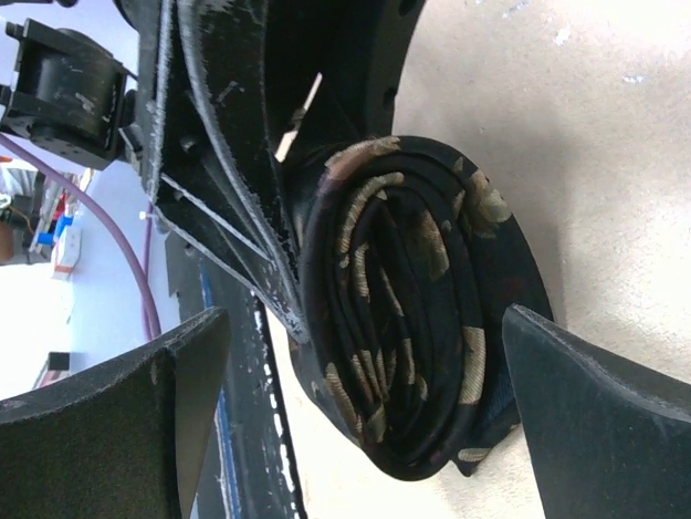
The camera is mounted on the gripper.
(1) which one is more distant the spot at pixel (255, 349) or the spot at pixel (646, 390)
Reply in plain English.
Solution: The spot at pixel (255, 349) is further.
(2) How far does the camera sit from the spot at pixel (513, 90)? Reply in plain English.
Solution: The spot at pixel (513, 90) sits about 0.193 meters away.
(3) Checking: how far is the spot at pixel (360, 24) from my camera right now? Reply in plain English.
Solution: It's roughly 0.154 meters from the lens.
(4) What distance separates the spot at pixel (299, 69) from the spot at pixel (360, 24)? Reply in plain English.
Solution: About 0.028 meters, straight-line.
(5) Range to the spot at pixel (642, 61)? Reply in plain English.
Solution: The camera is 0.154 meters from the spot at pixel (642, 61).
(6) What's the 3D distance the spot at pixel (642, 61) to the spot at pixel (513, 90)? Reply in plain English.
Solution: Around 0.050 meters, point to point.
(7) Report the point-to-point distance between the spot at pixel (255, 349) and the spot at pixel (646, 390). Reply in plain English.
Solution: Straight line: 0.268 meters.
